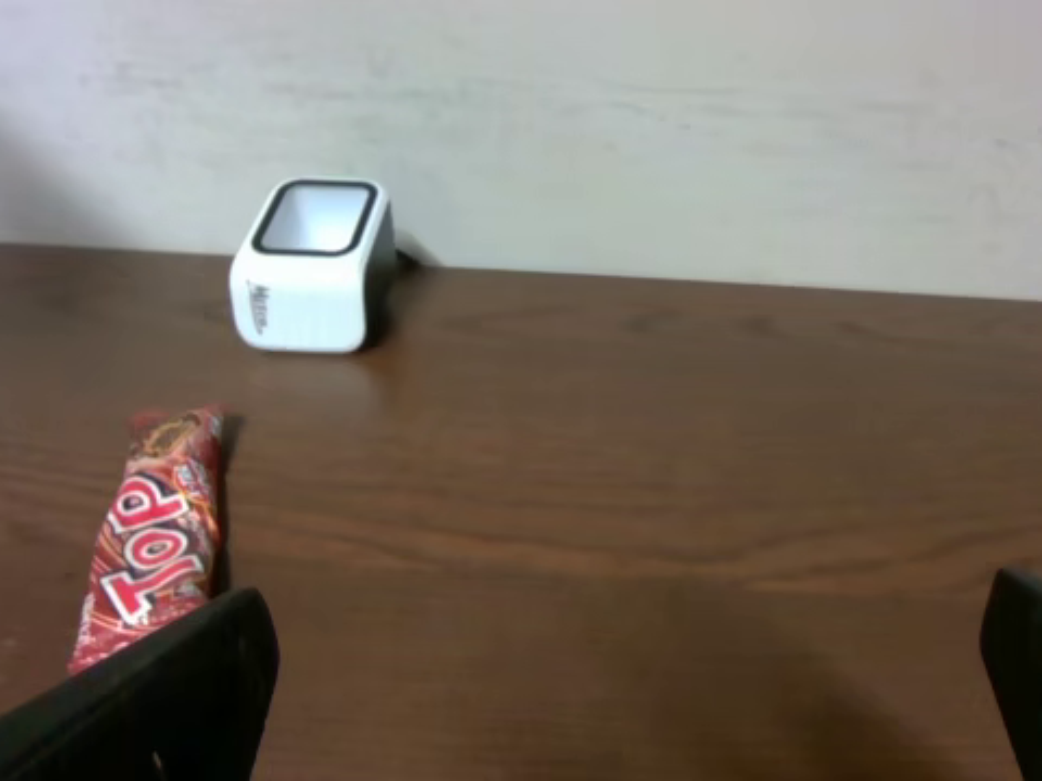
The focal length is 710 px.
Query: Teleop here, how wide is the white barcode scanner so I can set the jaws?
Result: That'd be about 3.5 inches.
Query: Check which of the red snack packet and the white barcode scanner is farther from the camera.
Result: The white barcode scanner is the more distant one.
